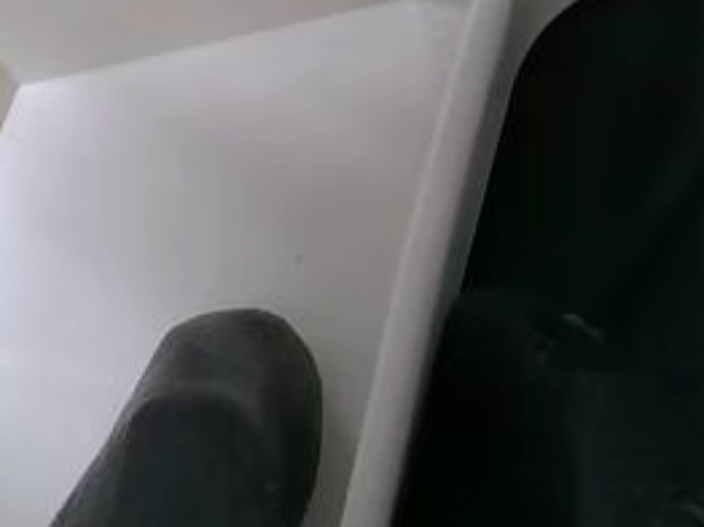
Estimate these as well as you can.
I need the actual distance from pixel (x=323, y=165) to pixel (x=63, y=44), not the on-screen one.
around 4 cm
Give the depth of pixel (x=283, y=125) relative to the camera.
around 13 cm
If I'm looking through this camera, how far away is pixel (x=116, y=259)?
around 13 cm
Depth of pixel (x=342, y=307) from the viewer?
around 11 cm
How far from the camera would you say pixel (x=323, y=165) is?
around 12 cm
